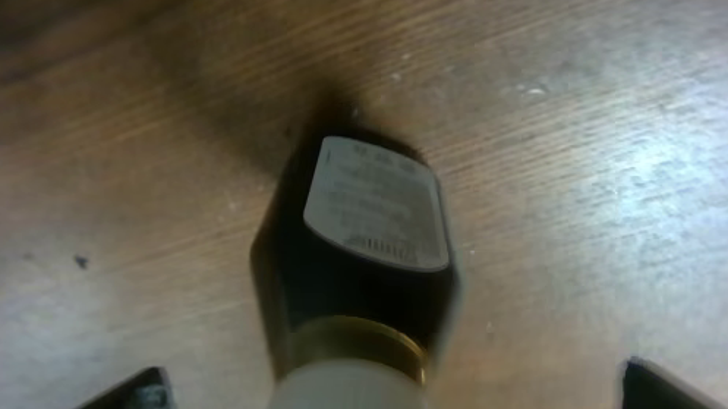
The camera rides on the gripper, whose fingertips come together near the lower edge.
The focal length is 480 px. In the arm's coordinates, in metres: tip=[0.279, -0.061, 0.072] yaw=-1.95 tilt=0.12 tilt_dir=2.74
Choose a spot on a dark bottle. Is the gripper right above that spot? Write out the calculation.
Dark bottle: pixel (353, 258)
Spot straight below the gripper: (378, 195)
Gap right in the image ≈ -0.005 m
Gap up in the image ≈ 0.022 m, after correcting for the viewing angle (in raw pixels, the point is below the landing spot)
Image right, in the arm's axes = (cos(yaw), sin(yaw)) = (cos(-1.95), sin(-1.95)) = (-0.370, -0.929)
Image up, in the arm's axes = (-sin(yaw), cos(yaw)) = (0.929, -0.370)
Move = gap right × image right + gap up × image up = -0.005 × (-0.370, -0.929) + 0.022 × (0.929, -0.370) = (0.022, -0.003) m
Target = tip + move = (0.279, -0.061) + (0.022, -0.003) = (0.301, -0.064) m
Length of the move = √(0.022² + (-0.003)²) = 0.022 m
Lined up (within 0.02 m)? 0.022 ≥ 0.02, so no
